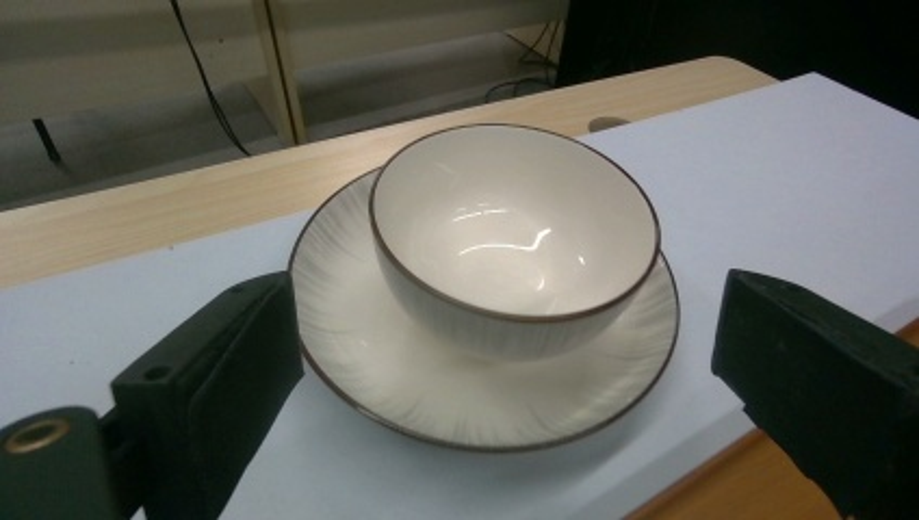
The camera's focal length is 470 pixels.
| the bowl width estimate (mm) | 112 |
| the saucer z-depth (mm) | 207 |
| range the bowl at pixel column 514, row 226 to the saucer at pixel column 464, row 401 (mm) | 89 |
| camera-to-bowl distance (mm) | 239 |
